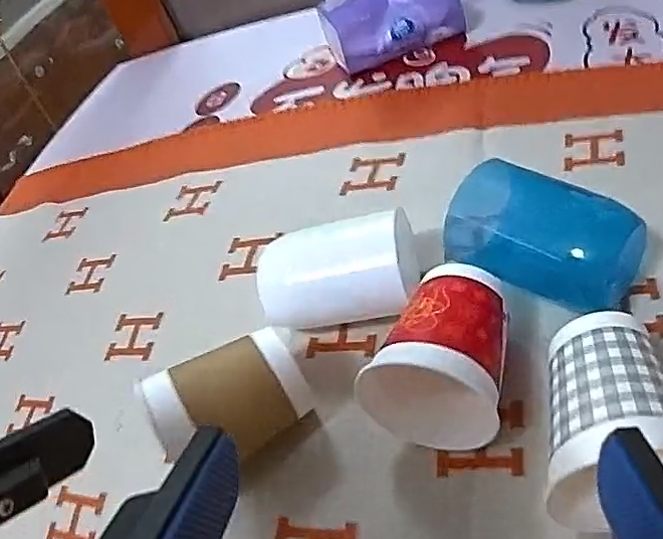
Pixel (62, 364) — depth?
46.4 centimetres.
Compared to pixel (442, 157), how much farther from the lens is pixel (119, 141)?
Pixel (119, 141) is 23.6 centimetres farther back.
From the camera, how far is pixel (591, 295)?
Estimated at 30.4 centimetres.
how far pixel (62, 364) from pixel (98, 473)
approx 12.1 centimetres
